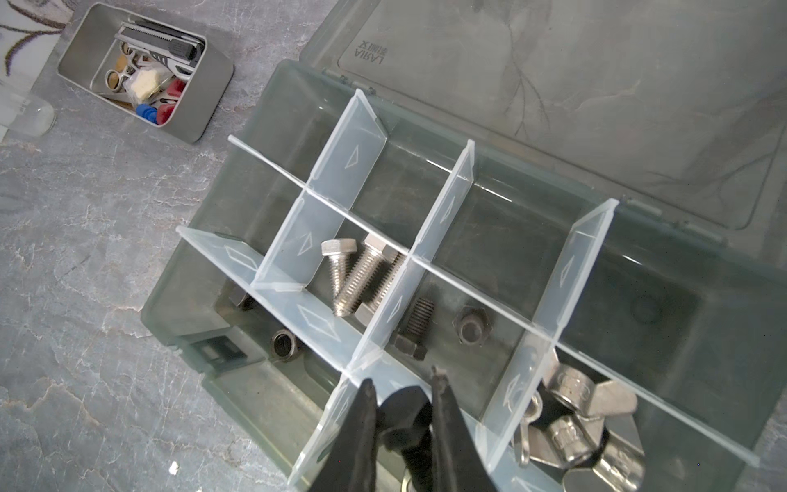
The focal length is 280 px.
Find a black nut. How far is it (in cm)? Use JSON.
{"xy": [471, 322], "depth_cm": 17.0}
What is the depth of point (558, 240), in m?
0.172
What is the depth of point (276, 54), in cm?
26.6
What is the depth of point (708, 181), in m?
0.159
